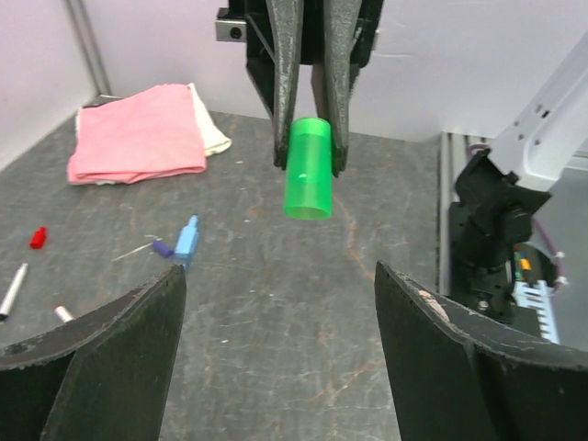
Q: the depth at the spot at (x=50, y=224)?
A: 56.0 cm
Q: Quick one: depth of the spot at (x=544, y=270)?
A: 52.0 cm
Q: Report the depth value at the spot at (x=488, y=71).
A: 66.3 cm
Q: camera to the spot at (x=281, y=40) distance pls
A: 14.2 cm
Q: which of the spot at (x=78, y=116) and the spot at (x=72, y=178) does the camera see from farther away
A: The spot at (x=78, y=116)
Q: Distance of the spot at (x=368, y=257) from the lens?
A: 53.1 cm
